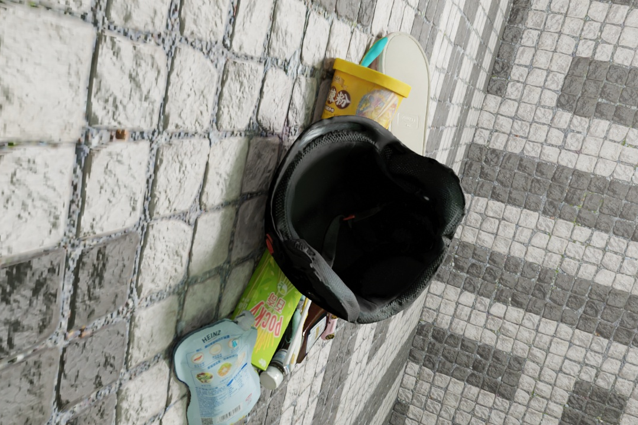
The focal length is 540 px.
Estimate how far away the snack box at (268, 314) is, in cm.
76.4
